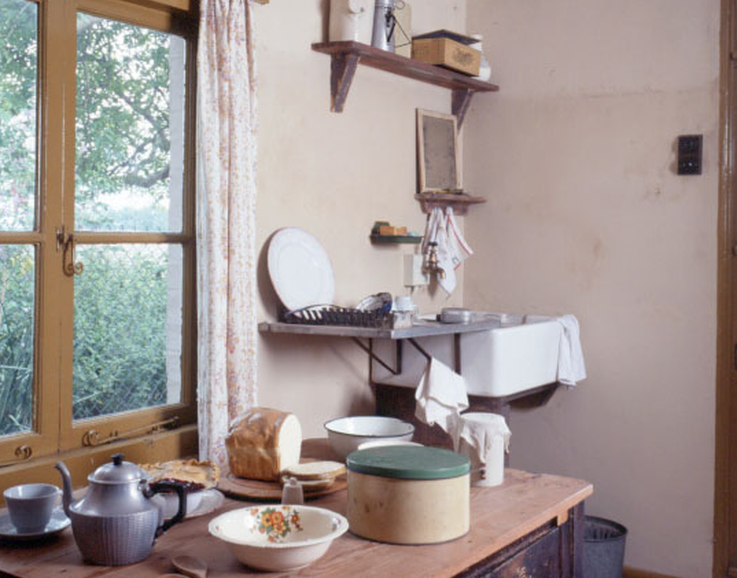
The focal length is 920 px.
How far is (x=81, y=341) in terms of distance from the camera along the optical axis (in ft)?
8.51

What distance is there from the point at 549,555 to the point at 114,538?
1.00m

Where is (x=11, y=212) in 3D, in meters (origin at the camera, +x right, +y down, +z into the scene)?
(-0.94, -0.20, 2.39)

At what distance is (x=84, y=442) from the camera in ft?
8.49

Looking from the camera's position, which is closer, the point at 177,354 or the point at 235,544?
the point at 235,544

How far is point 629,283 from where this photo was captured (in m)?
3.85

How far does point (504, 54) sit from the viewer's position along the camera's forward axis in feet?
13.6

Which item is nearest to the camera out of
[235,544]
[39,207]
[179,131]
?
[235,544]

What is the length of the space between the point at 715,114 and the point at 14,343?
8.97 ft

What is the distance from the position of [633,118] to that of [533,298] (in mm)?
859

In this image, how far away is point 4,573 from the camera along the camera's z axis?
152 centimetres

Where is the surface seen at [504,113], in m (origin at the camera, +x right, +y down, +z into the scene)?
(0.60, -0.78, 4.15)

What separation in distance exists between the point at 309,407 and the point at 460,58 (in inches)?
61.0

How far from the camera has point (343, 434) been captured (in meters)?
2.27

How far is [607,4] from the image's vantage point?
3889 mm

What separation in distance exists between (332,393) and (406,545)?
1.73 meters

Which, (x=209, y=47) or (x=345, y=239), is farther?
(x=345, y=239)

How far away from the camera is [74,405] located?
8.49ft

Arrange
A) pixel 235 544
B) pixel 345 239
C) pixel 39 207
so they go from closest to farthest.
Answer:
pixel 235 544 → pixel 39 207 → pixel 345 239

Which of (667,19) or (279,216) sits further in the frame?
(667,19)

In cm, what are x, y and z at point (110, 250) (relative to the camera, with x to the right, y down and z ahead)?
(-76, -11, 267)

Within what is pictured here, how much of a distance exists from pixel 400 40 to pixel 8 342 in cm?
204

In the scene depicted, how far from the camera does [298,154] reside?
3253 millimetres
